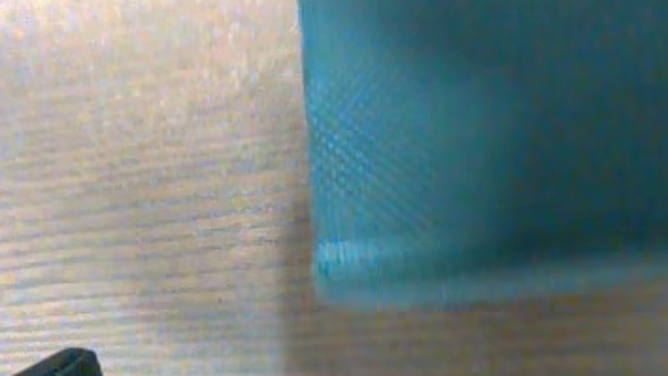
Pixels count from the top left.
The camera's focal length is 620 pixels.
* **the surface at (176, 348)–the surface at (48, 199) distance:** 0.06 meters
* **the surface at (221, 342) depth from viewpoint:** 0.16 meters
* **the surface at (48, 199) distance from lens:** 0.18 meters
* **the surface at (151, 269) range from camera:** 0.17 meters
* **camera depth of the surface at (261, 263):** 0.16 meters
